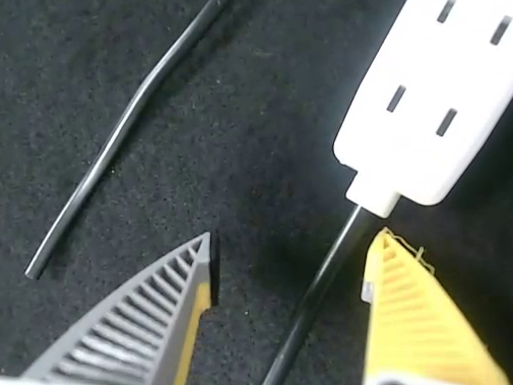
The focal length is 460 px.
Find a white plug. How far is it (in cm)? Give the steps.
Pixel: (466, 37)
Opposite edges: (374, 60), (494, 126)
Size in the image = √((494 - 374)² + (126 - 60)²) = 137 px
True size ≈ 3.0 cm
Depth = focal length × true size / size in the image = 460 × 3.0 / 137 = 10.1 cm
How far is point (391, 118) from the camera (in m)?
0.108
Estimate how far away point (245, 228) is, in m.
0.136
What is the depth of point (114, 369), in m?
0.079
